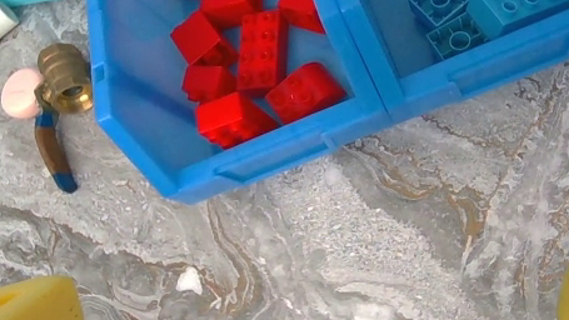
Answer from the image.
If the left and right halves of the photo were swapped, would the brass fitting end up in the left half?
no

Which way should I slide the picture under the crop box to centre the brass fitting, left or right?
right

